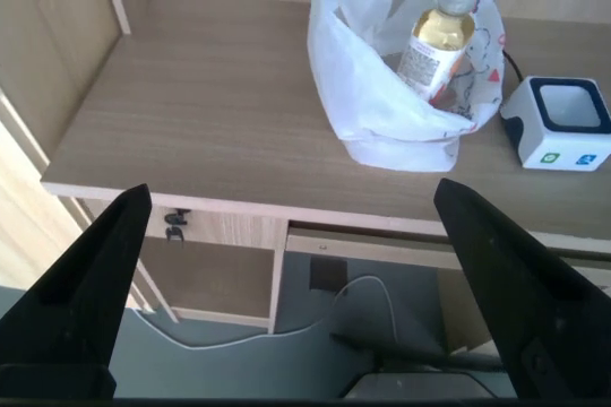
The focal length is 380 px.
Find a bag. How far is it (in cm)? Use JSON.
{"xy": [398, 135], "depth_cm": 41.9}
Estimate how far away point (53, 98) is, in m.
0.520
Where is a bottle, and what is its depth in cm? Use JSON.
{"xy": [444, 28], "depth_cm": 42.0}
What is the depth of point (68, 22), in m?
0.521
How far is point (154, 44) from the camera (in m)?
0.633
